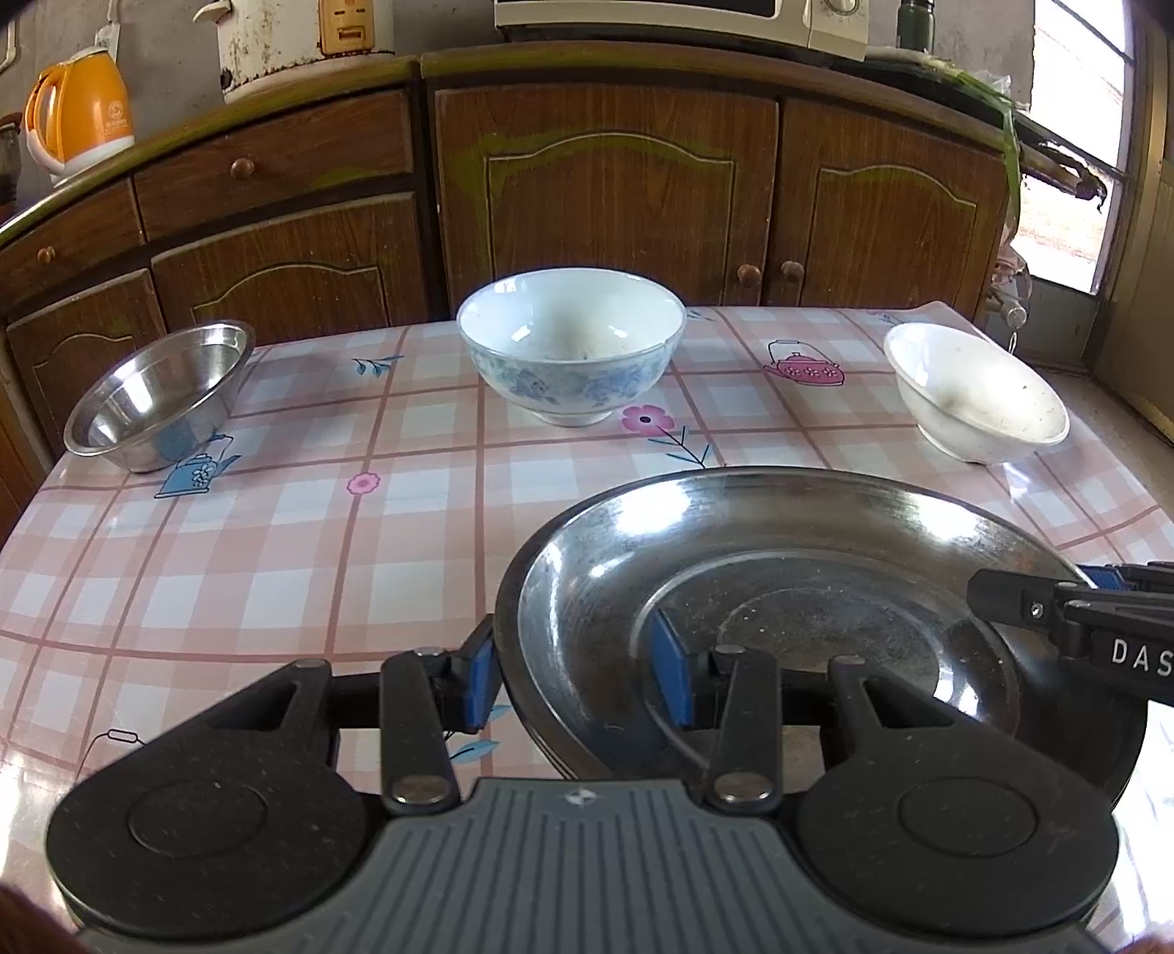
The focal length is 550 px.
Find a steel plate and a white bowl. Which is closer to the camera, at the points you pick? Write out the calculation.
Steel plate: pixel (800, 564), depth ≈ 19.9 cm
White bowl: pixel (569, 343), depth ≈ 35.1 cm
Compare the depths: 19.9 < 35.1
Closer: steel plate
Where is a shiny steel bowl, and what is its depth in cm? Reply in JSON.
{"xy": [161, 405], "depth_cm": 33.0}
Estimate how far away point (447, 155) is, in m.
0.47
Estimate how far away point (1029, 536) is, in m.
0.17
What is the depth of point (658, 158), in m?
0.49
